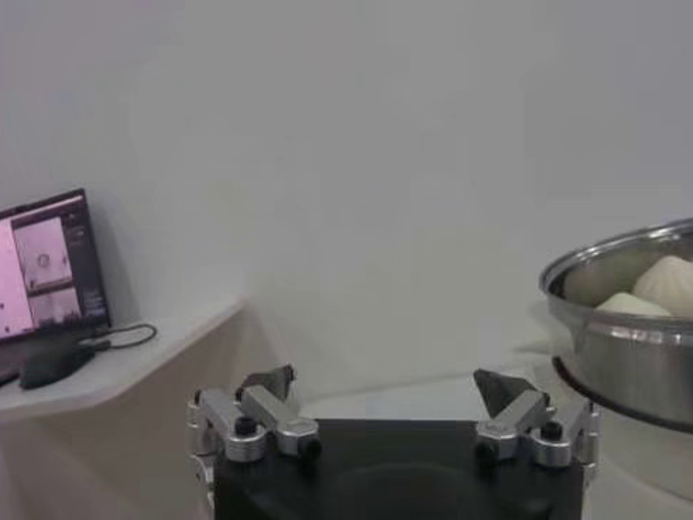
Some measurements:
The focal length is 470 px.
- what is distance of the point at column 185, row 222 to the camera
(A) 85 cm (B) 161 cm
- (A) 85 cm
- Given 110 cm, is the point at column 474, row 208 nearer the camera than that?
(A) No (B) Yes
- (B) Yes
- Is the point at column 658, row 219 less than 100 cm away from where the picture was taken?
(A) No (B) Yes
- (B) Yes
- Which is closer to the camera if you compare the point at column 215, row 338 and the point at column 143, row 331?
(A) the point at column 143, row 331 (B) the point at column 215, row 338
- (A) the point at column 143, row 331
